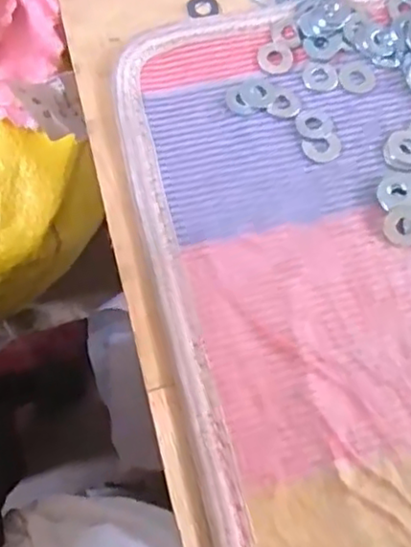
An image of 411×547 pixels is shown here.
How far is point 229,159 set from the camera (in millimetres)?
312

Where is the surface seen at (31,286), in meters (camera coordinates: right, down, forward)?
(-0.119, 0.008, 0.444)

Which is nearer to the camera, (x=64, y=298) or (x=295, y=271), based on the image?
(x=295, y=271)

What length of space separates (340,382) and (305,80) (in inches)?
6.00

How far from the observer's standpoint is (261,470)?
0.268m

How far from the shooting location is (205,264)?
296 mm

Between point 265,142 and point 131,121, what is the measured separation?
67 mm

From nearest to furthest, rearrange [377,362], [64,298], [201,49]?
[377,362] < [201,49] < [64,298]

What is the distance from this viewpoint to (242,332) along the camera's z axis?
28.8 cm

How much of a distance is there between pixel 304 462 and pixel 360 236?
0.339 ft

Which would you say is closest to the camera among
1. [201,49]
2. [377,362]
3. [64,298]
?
[377,362]

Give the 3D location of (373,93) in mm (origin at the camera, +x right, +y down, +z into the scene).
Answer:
(87, -94, 332)

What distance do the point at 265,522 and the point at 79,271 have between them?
33.3 cm

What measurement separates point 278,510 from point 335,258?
0.108 m

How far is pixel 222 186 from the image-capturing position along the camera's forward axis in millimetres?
307

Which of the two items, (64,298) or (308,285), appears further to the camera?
(64,298)

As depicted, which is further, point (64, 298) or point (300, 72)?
point (64, 298)

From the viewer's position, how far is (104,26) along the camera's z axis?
0.338m

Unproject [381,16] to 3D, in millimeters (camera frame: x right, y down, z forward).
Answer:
(96, -140, 342)

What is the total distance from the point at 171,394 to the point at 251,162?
0.377 ft

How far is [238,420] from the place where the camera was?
274mm

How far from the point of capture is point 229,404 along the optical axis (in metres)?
0.277

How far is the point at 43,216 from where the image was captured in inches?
15.55
